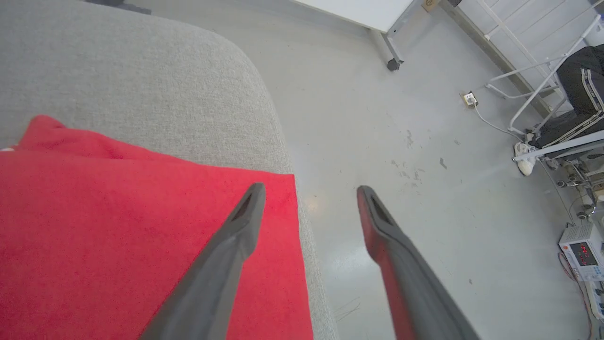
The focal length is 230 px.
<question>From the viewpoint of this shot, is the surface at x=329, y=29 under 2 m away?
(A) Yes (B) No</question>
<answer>A</answer>
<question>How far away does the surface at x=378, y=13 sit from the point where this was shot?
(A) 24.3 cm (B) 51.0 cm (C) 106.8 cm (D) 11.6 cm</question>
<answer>C</answer>
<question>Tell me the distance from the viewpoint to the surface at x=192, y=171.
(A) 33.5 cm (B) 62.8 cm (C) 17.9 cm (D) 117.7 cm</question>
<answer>C</answer>
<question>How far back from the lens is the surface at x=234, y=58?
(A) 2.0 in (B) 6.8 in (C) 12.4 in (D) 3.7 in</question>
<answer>C</answer>
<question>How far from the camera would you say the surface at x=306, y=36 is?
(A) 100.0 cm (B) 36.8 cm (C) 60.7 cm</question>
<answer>A</answer>
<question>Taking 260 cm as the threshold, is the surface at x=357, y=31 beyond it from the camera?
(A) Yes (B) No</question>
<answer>B</answer>
